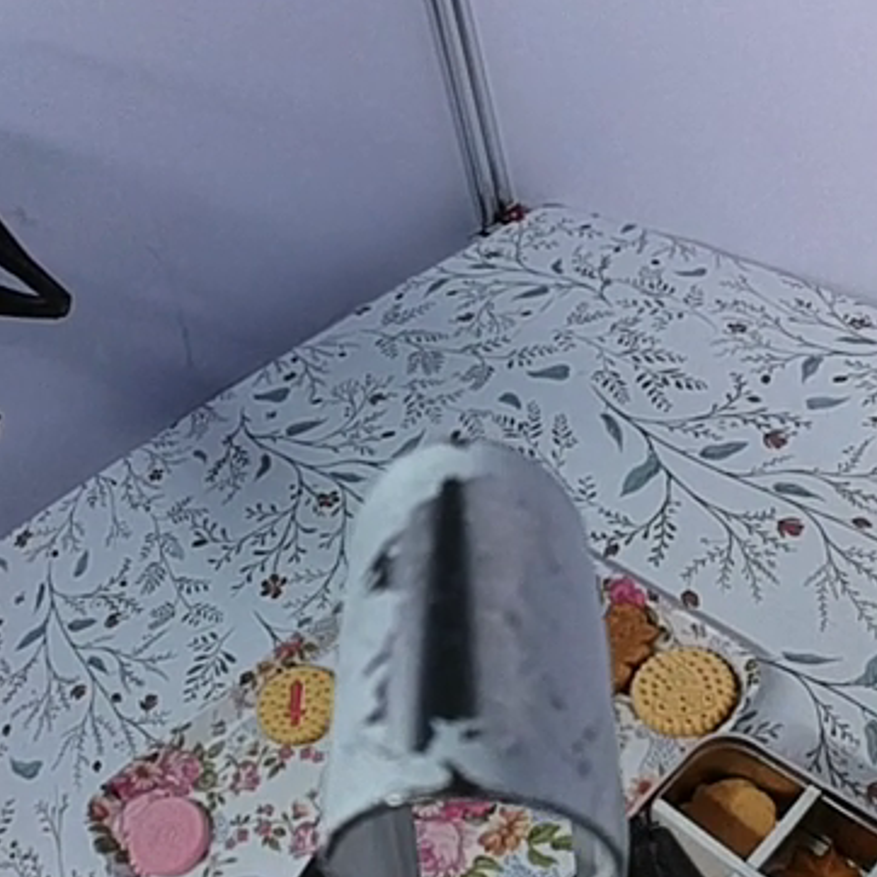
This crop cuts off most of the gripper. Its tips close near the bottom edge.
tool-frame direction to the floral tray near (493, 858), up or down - Down.
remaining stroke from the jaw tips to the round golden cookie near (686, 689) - 22 centimetres.
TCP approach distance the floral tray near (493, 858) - 16 centimetres.
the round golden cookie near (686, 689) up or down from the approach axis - Down.
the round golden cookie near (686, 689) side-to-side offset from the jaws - 9 centimetres right.
